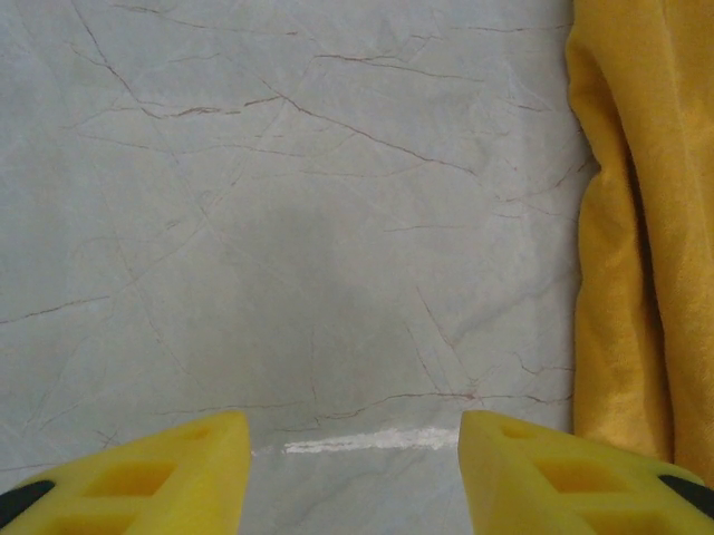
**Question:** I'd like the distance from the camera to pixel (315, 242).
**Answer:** That's 12.3 centimetres.

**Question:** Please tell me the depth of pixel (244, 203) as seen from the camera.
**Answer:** It's roughly 12.0 centimetres from the lens.

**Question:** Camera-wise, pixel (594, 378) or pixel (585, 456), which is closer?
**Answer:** pixel (585, 456)

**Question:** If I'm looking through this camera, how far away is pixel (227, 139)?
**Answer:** 11.8 centimetres or so.

